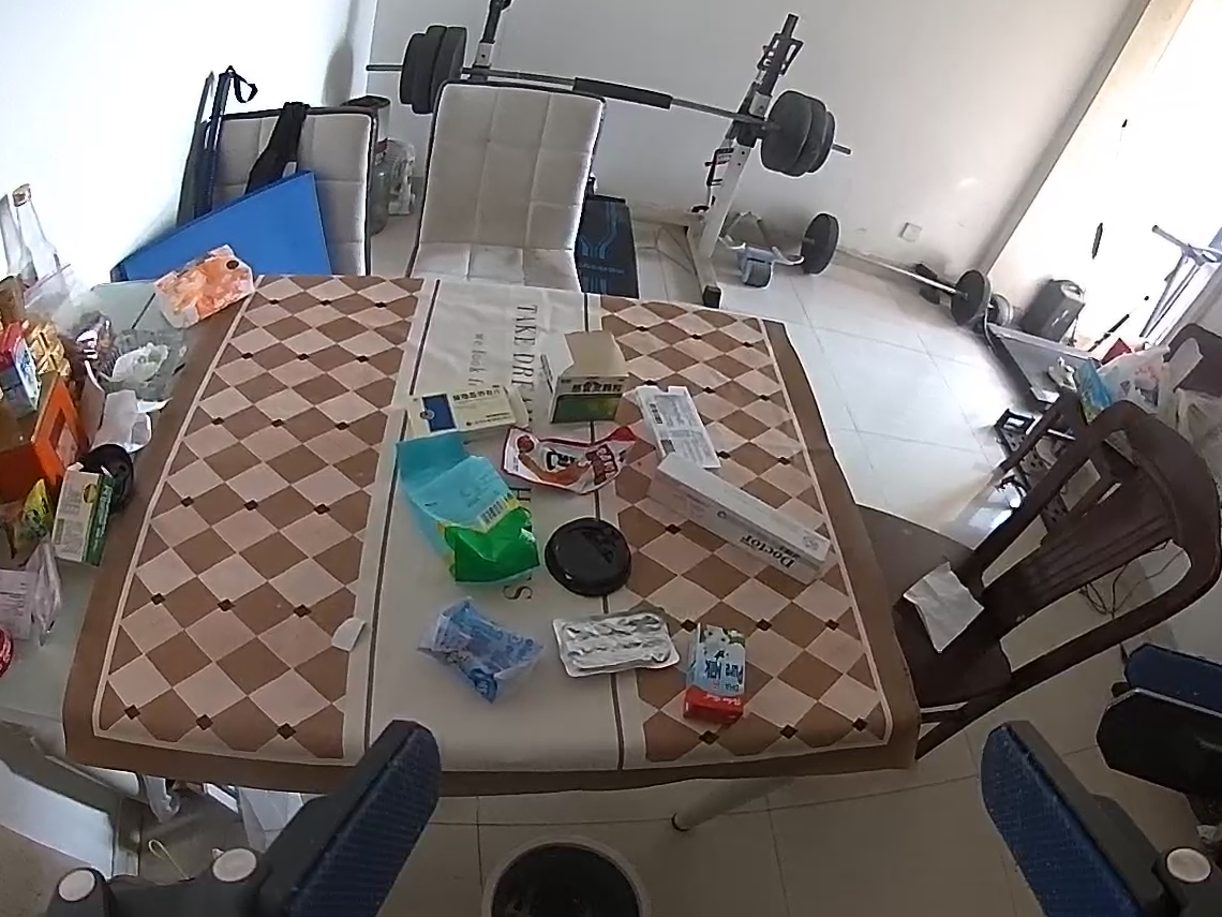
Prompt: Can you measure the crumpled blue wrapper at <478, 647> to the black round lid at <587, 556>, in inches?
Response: 6.3

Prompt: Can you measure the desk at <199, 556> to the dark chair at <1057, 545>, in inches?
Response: 53.6

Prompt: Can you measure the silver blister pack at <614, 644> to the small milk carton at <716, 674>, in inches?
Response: 4.0

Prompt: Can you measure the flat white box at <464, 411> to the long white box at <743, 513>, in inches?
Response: 13.9

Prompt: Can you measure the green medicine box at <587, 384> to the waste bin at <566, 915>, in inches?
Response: 34.6

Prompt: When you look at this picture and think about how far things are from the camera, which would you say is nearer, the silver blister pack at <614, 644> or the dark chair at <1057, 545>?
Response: silver blister pack

